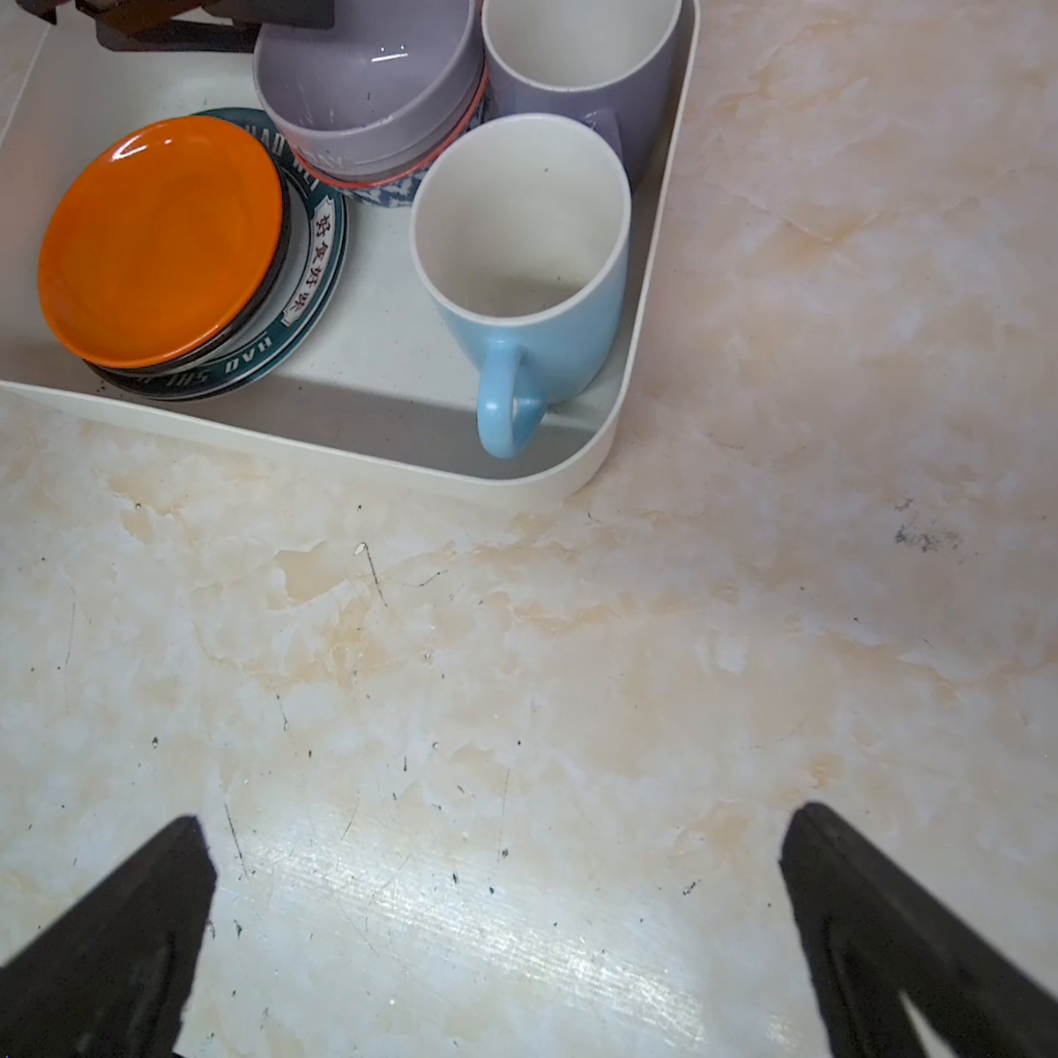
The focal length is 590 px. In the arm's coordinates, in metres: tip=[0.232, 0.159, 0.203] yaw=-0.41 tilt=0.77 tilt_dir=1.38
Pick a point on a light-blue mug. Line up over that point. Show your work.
Light-blue mug: at (525, 207)
Where the gripper would land: (580, 741)
Offset right in the picture: about -0.007 m
Offset up in the picture: about 0.204 m
Picture right, in the arm's axes = (cos(yaw), sin(yaw)) = (cos(-0.41), sin(-0.41)) = (0.917, -0.399)
Picture up, in the arm's axes = (-sin(yaw), cos(yaw)) = (0.399, 0.917)
Move = offset right * picture right + offset up * picture up = -0.007 * (0.917, -0.399) + 0.204 * (0.399, 0.917) = (0.075, 0.190) m
Target = tip + move = (0.232, 0.159) + (0.075, 0.190) = (0.307, 0.349) m
Distance to move = sqrt(0.075^2 + 0.190^2) = 0.204 m
Lined up before the move (within 0.02 m)? 0.204 >= 0.02, so no
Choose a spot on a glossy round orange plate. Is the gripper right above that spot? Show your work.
Glossy round orange plate: at (160, 244)
Where the gripper would land: (580, 741)
Offset right in the picture: about -0.229 m
Offset up in the picture: about 0.258 m
Picture right, in the arm's axes = (cos(yaw), sin(yaw)) = (cos(-0.41), sin(-0.41)) = (0.917, -0.399)
Picture up, in the arm's axes = (-sin(yaw), cos(yaw)) = (0.399, 0.917)
Move = offset right * picture right + offset up * picture up = -0.229 * (0.917, -0.399) + 0.258 * (0.399, 0.917) = (-0.107, 0.328) m
Target = tip + move = (0.232, 0.159) + (-0.107, 0.328) = (0.125, 0.487) m
Distance to move = sqrt((-0.107)^2 + 0.328^2) = 0.345 m
Lined up (within 0.02 m)? 0.345 >= 0.02, so no
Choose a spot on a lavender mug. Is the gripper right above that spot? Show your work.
Lavender mug: at (554, 46)
Where the gripper would land: (580, 741)
Offset right in the picture: about 0.009 m, ignoring height (the point only appears left of the landing spot because of the viewpoint)
Offset up in the picture: about 0.283 m
Picture right, in the arm's axes = (cos(yaw), sin(yaw)) = (cos(-0.41), sin(-0.41)) = (0.917, -0.399)
Picture up, in the arm's axes = (-sin(yaw), cos(yaw)) = (0.399, 0.917)
Move = offset right * picture right + offset up * picture up = 0.009 * (0.917, -0.399) + 0.283 * (0.399, 0.917) = (0.121, 0.256) m
Target = tip + move = (0.232, 0.159) + (0.121, 0.256) = (0.353, 0.415) m
Distance to move = sqrt(0.121^2 + 0.256^2) = 0.283 m
Lined up (within 0.02 m)? 0.283 >= 0.02, so no
